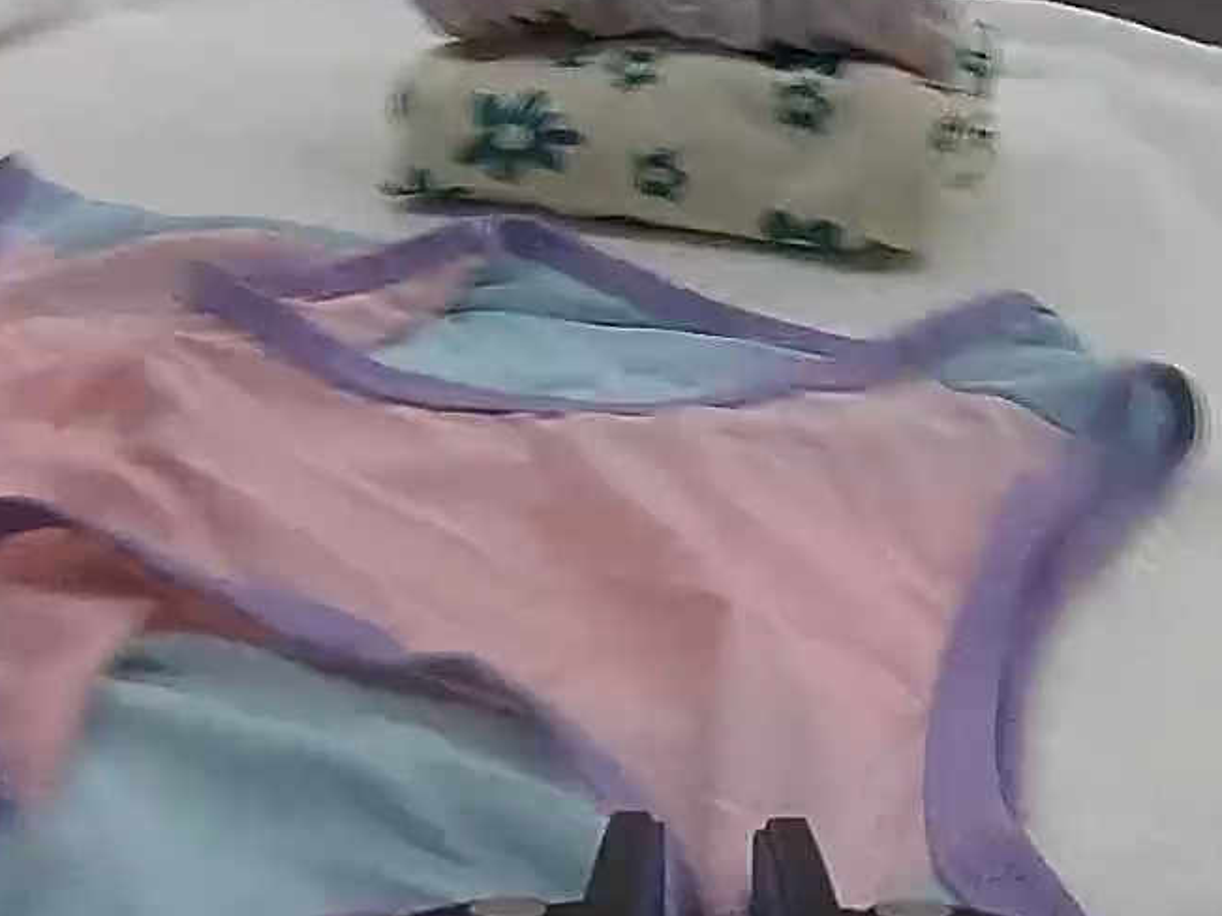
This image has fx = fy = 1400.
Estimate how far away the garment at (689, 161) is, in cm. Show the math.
Real size: about 5.3 cm
Edge pixels: (688, 229), (692, 43)
Size in the image = sqrt((692 - 688)^2 + (229 - 43)^2) = 186 px
Distance from the camera = focal length * real size / size in the image = 1400 * 5.3 / 186 = 39.9 cm
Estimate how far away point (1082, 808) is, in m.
0.215
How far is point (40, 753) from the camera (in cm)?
20.7
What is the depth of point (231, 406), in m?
0.290
